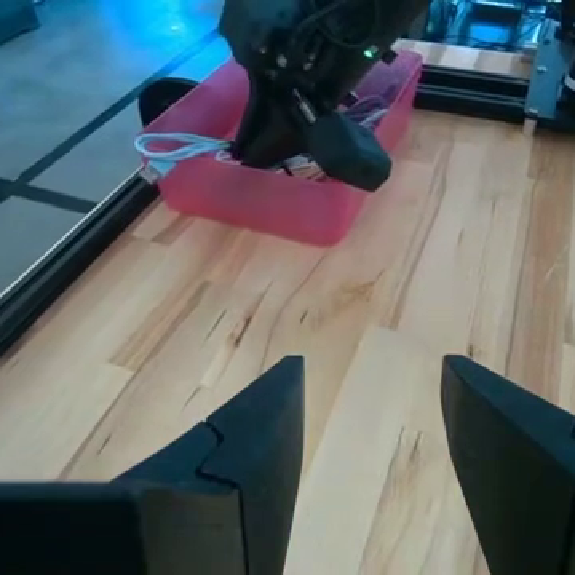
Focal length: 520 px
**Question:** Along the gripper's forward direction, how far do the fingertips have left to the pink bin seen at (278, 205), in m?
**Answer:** ~0.310m.

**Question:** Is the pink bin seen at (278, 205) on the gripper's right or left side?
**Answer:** Left.

